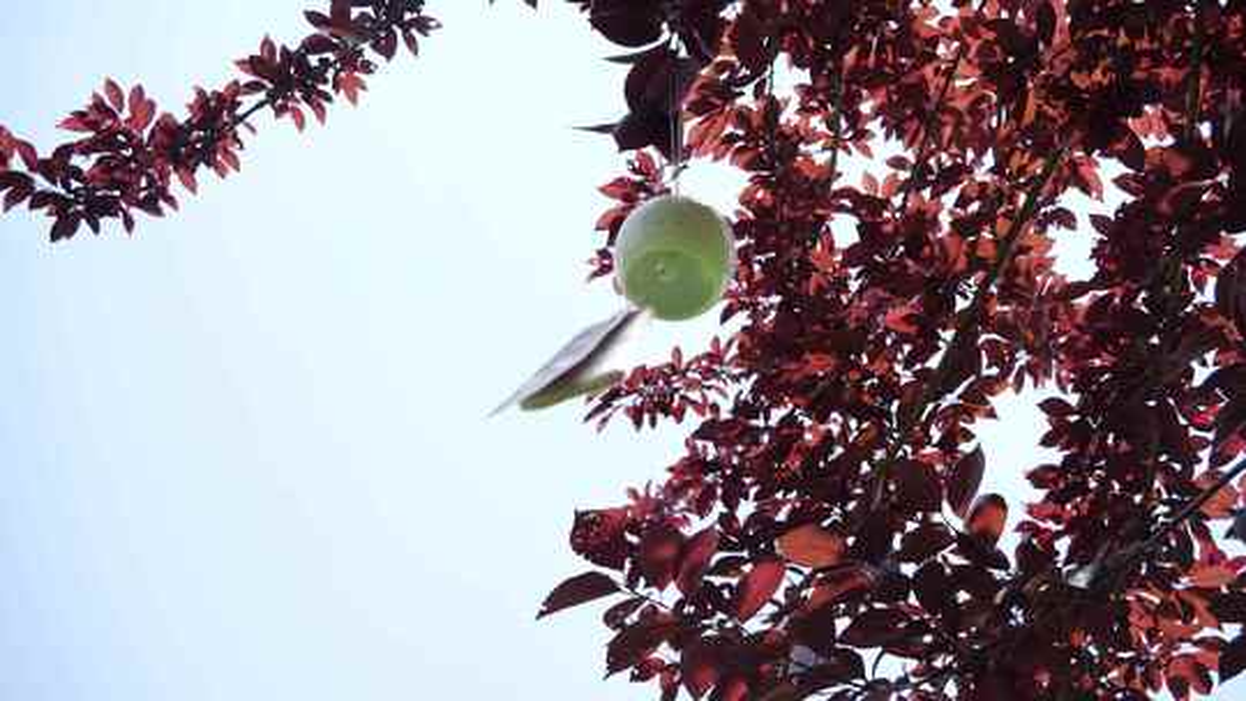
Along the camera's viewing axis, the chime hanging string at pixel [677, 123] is 62.1 cm out.
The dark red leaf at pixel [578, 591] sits 70.6 cm from the camera.
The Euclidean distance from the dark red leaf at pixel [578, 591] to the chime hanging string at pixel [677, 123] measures 28.7 cm.
